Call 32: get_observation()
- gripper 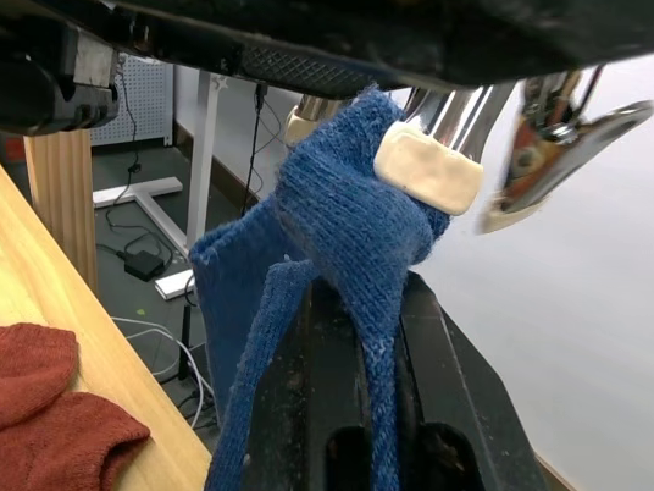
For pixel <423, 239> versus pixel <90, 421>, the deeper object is pixel <90, 421>.
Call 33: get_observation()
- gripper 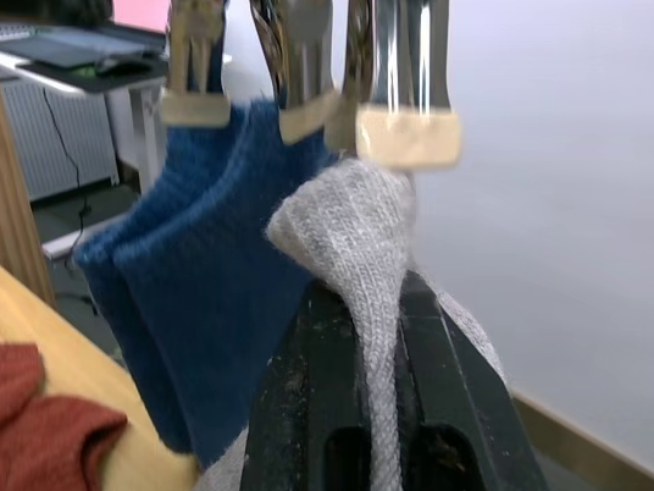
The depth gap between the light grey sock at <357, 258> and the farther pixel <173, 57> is 0.073 meters.
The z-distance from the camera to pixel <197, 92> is 0.144 meters.
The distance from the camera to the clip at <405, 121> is 0.081 meters.
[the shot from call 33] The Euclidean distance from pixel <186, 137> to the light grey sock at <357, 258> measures 0.098 meters.
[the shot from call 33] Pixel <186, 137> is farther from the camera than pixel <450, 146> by 0.064 meters.
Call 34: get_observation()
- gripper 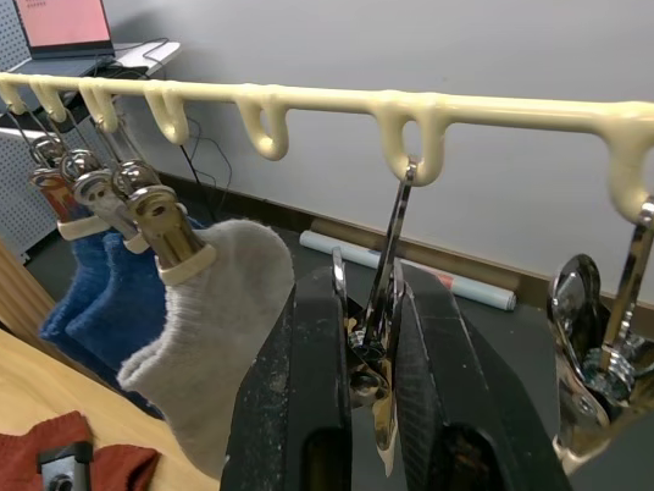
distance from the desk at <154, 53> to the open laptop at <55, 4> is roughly 0.309 meters
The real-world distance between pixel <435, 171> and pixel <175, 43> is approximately 1.104 meters.
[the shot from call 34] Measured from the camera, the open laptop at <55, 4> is 1.084 meters away.
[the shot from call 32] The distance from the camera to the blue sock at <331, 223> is 0.074 meters.
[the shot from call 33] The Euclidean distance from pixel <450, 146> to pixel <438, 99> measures 0.009 meters.
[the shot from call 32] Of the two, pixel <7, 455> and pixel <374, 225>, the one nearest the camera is pixel <374, 225>.
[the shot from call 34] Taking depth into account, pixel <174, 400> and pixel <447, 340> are 0.114 meters apart.
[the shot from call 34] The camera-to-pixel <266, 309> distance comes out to 0.162 meters.
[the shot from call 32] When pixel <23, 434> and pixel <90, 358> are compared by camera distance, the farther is pixel <90, 358>.
